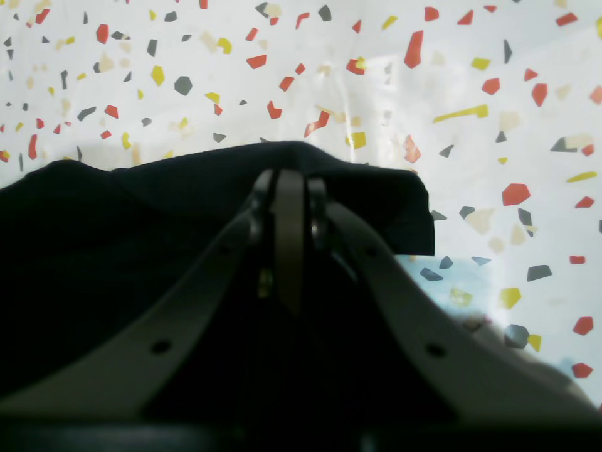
Depth comparison between the spot at (163, 434) and the spot at (86, 59): which is farther?
the spot at (86, 59)
Estimate depth: the spot at (537, 186). Roughly is fine.
19 centimeters
Looking at this photo, what's the depth of the spot at (5, 149)? Roughly is fine.
30 centimeters
Is the spot at (453, 197) at a shallower depth than the spot at (46, 29)? (Y/N)
Y
